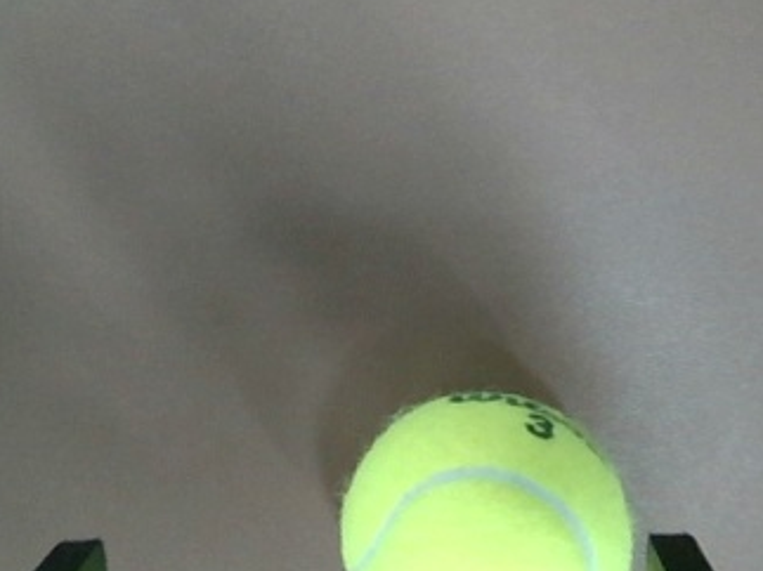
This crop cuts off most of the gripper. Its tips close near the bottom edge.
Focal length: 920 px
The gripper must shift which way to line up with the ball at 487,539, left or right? Hmm, right.
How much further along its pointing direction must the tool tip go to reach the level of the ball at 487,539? Looks like 16 mm.
